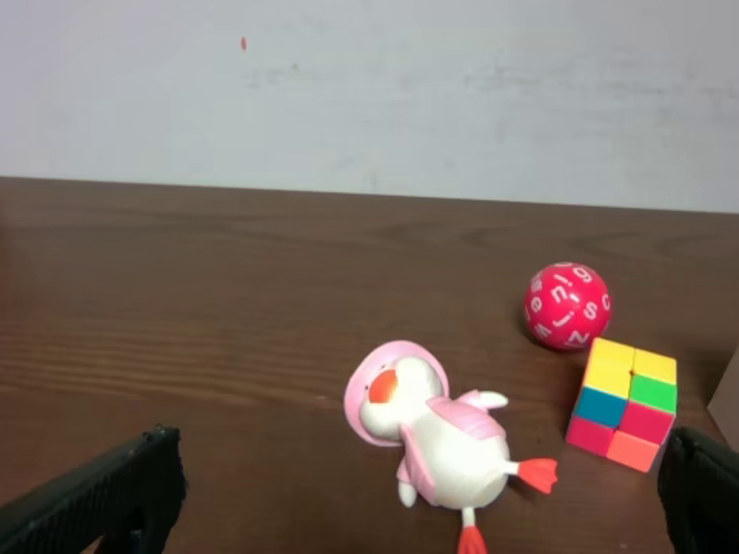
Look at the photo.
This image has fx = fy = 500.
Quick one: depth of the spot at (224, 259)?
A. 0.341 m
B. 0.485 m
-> B
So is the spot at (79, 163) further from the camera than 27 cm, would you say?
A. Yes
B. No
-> A
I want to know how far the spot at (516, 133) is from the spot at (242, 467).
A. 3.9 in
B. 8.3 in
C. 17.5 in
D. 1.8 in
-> C
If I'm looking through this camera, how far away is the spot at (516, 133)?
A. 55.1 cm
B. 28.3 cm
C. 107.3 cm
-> A
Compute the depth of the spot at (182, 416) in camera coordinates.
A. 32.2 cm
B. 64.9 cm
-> A
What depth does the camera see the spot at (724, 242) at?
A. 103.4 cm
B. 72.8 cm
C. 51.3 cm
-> C
